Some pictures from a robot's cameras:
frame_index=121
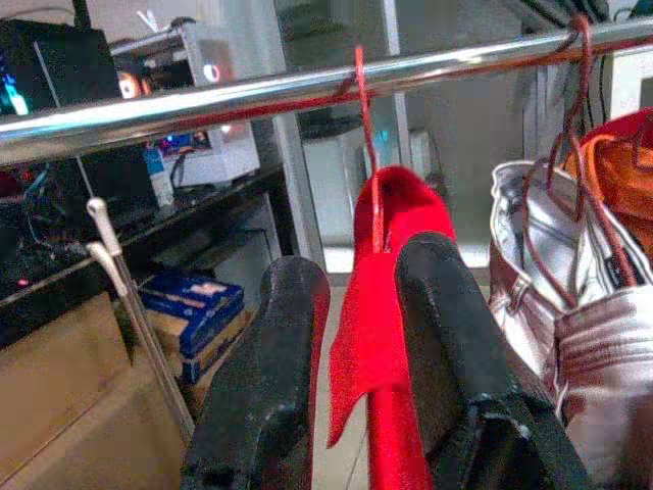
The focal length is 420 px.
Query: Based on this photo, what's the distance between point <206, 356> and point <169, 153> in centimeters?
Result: 57.8 centimeters
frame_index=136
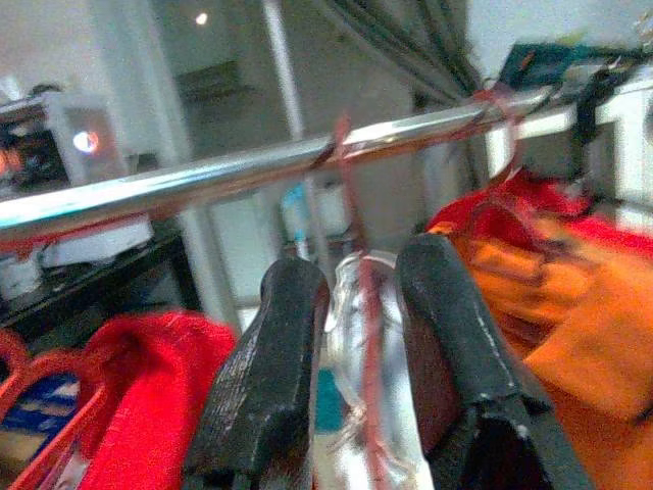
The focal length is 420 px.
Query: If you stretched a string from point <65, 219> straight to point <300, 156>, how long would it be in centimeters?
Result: 13.0 centimeters
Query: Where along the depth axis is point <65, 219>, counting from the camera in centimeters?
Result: 19.4 centimeters
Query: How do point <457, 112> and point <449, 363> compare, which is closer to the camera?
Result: point <449, 363>
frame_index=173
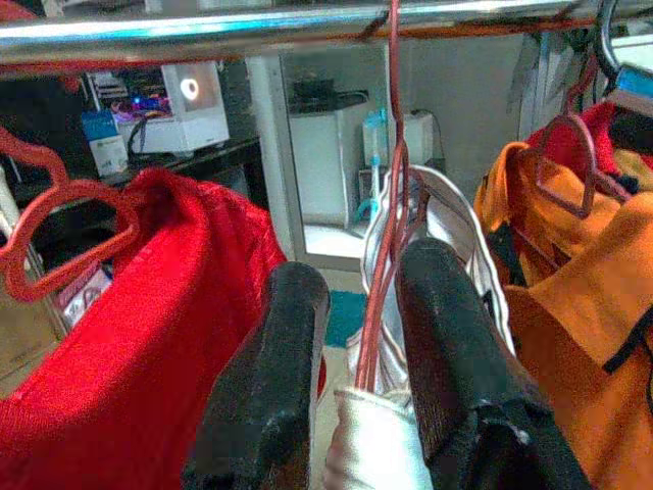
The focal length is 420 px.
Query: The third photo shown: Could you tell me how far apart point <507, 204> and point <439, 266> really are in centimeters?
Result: 26.2 centimeters
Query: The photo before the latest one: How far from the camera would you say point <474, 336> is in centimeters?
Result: 6.4 centimeters
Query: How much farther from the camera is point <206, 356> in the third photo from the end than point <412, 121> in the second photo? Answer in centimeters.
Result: 70.9 centimeters
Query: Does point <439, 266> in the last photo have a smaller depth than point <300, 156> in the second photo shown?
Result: yes
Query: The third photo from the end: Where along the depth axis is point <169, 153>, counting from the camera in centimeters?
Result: 118.0 centimeters
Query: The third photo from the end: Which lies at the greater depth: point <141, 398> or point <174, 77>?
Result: point <174, 77>
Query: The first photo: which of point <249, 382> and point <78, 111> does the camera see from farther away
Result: point <78, 111>
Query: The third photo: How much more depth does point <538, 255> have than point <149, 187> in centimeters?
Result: 5.2 centimeters
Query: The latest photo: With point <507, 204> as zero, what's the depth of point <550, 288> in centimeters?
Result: -7.7 centimeters
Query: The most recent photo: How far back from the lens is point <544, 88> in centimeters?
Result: 121.7 centimeters
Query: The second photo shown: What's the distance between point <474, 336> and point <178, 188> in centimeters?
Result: 19.3 centimeters
